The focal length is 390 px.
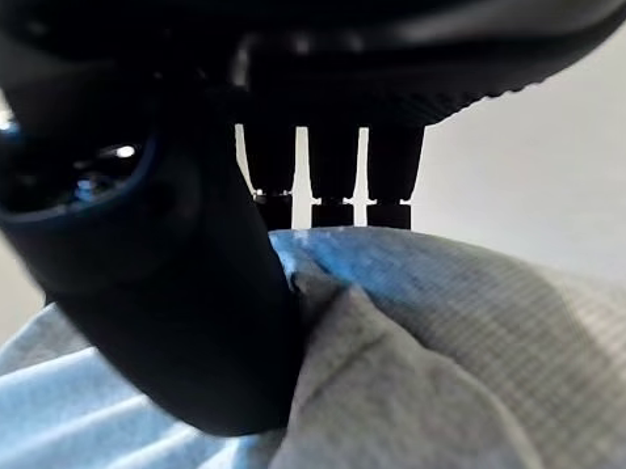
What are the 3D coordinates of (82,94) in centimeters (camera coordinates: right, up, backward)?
(-3.1, 1.9, -5.4)

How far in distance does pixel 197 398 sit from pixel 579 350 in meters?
0.070

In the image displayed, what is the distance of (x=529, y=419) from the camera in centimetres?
6.4

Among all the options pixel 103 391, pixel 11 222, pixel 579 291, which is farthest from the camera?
pixel 103 391

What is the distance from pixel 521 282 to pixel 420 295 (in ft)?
0.066

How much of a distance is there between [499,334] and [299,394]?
39mm

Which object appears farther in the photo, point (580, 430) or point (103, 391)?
point (103, 391)

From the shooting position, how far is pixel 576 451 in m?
0.060

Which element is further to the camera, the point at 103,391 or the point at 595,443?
the point at 103,391

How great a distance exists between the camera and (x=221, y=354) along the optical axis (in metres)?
0.069

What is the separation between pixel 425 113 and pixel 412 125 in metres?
0.017

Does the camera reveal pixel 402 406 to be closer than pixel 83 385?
Yes

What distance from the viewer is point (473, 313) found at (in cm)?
7.7

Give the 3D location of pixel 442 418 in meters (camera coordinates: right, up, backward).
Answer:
(0.021, -0.030, -0.064)

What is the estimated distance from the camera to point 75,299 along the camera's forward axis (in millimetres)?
61

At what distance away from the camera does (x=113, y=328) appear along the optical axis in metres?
0.064

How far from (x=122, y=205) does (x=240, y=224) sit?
0.018 m

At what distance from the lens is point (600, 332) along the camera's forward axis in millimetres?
72

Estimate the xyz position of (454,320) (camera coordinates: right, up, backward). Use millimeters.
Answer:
(28, -17, -77)

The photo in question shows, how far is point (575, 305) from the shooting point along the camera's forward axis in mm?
76

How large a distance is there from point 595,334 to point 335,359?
4.7 cm

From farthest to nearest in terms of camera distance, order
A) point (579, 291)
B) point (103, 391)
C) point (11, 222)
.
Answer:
point (103, 391) > point (579, 291) > point (11, 222)

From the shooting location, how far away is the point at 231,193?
6.3 cm
